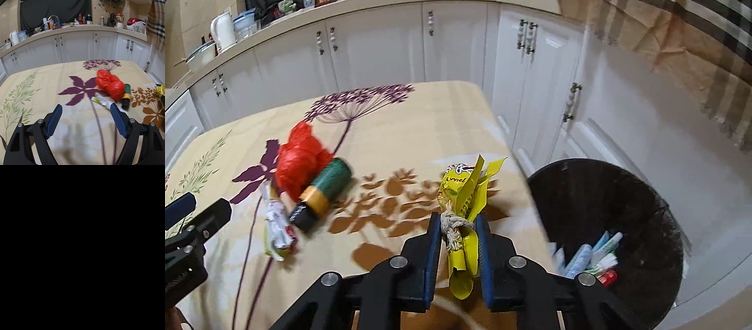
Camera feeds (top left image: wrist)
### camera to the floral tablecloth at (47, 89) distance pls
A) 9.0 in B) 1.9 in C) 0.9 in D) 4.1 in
A

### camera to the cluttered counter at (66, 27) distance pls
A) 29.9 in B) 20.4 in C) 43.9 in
A

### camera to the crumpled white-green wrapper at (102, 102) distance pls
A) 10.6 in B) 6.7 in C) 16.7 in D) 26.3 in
B

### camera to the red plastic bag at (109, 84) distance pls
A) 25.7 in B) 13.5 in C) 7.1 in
C

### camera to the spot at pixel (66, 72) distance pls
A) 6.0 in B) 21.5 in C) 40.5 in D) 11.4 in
D

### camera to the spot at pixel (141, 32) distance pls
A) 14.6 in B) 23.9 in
B

